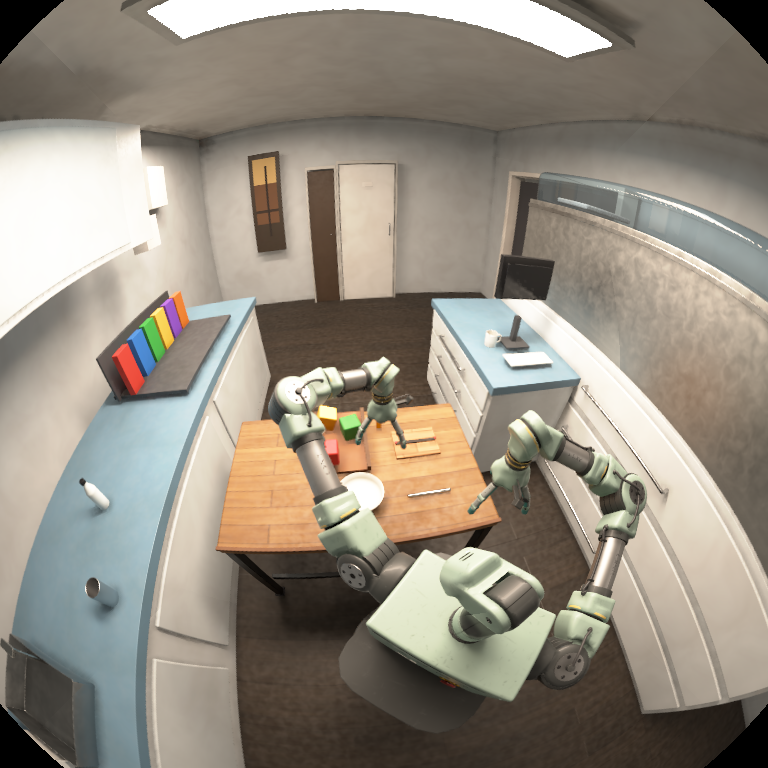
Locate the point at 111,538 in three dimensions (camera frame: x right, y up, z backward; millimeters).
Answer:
(-1086, -616, -733)

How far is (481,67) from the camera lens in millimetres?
1239

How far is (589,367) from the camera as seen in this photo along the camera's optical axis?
1513 millimetres

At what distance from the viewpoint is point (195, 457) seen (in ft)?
4.150

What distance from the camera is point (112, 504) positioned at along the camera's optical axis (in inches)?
33.51

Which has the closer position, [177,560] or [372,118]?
[177,560]

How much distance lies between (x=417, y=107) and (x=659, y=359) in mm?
3716

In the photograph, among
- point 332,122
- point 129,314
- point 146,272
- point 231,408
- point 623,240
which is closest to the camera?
point 623,240

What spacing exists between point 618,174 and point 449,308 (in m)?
2.174

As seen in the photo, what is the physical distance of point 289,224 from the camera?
12.840 feet

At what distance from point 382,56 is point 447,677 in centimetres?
292.5

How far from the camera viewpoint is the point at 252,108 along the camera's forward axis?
207.1 centimetres

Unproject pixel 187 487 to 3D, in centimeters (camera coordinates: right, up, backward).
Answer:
(-91.1, -48.0, -113.4)

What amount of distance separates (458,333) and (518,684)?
191.5 centimetres

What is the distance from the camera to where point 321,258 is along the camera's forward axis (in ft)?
13.718

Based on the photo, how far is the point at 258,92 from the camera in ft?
5.409

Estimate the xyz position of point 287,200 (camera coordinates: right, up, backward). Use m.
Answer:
(-1.408, 2.677, -3.679)

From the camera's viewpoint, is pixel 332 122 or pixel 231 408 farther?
pixel 332 122

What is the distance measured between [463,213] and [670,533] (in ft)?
15.650

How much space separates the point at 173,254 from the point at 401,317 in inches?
124.15

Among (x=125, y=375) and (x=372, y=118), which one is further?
(x=372, y=118)

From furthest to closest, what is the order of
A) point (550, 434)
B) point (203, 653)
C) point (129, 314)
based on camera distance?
point (129, 314), point (203, 653), point (550, 434)

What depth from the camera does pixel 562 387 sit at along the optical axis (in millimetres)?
1614
